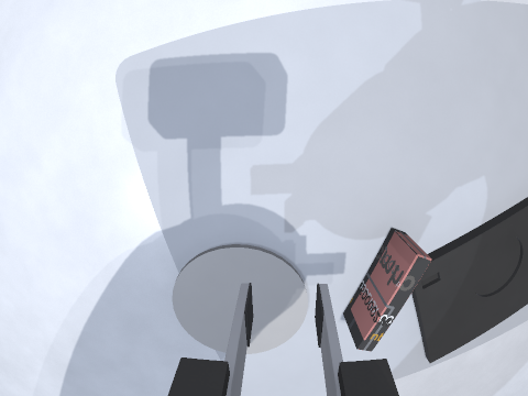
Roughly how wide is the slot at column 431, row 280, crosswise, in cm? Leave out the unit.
0.8
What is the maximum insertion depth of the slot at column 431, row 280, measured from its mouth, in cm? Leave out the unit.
0.3
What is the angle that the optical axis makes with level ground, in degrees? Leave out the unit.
72
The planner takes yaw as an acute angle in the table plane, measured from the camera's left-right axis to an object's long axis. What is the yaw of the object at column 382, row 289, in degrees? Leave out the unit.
69
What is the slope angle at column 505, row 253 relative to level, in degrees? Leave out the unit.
0
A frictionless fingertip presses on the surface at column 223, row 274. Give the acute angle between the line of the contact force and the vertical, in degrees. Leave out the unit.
0
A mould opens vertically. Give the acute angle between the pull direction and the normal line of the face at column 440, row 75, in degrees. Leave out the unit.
0
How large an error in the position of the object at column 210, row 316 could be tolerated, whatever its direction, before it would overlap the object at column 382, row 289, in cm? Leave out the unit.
2.6
